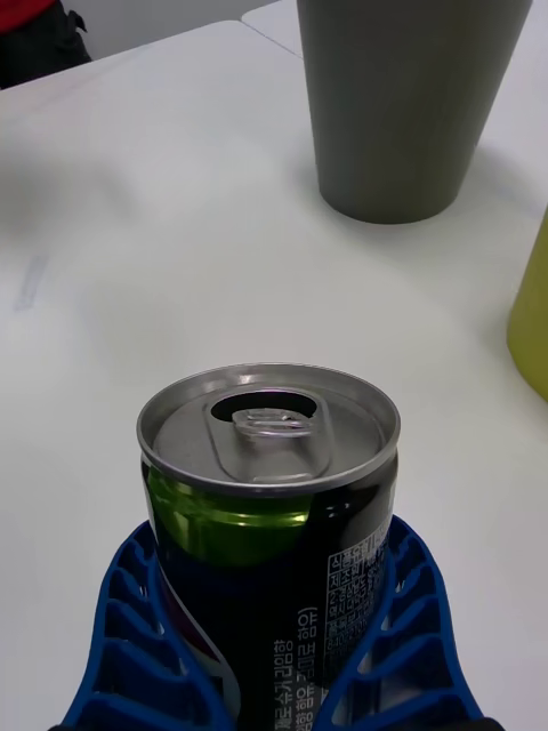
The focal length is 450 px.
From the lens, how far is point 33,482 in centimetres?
31.1

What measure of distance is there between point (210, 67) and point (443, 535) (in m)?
0.759

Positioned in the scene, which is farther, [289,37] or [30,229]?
[289,37]

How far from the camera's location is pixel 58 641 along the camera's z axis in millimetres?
250

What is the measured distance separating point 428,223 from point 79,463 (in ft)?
1.281

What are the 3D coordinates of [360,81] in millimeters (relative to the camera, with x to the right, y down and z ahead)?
(71, -225, 348)

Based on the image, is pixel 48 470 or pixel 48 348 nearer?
pixel 48 470

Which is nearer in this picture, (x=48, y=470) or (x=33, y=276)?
(x=48, y=470)

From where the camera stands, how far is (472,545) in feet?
0.893

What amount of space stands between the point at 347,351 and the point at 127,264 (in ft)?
0.785

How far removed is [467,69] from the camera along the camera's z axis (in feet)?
1.091

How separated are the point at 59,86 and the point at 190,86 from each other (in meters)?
0.226

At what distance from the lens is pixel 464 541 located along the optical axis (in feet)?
0.898

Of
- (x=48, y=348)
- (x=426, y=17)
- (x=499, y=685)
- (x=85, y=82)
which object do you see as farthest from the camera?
(x=85, y=82)

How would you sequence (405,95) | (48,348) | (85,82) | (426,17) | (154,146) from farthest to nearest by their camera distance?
1. (85,82)
2. (154,146)
3. (48,348)
4. (405,95)
5. (426,17)

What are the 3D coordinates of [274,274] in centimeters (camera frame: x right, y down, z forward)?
(0.5, -8.9, 42.6)

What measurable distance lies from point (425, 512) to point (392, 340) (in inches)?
5.61

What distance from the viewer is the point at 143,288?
426 mm

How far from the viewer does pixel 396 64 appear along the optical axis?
32.6cm

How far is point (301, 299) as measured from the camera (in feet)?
1.326

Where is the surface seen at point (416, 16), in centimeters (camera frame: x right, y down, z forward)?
(9.9, -23.7, 29.8)

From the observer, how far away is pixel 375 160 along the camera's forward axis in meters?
0.399

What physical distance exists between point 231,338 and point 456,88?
26.3 cm
